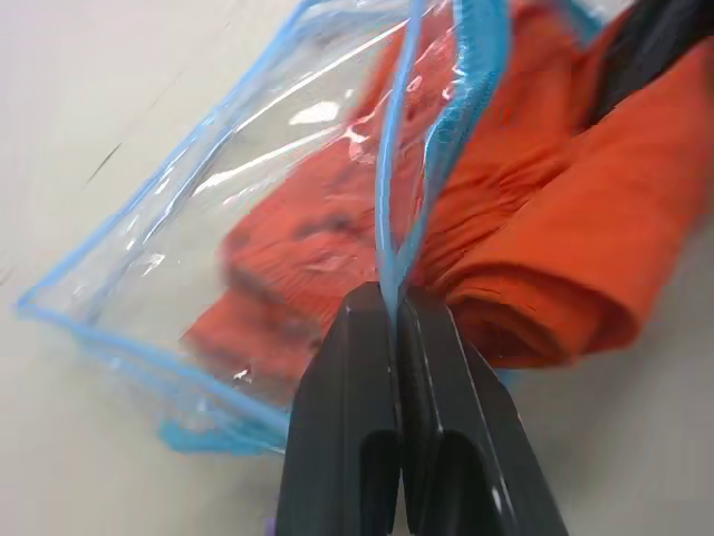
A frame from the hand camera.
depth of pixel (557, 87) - 5.4in
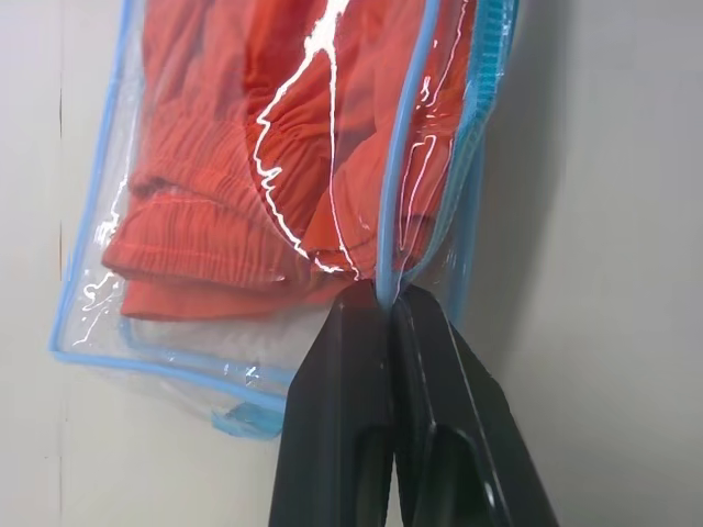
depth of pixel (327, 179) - 4.3in
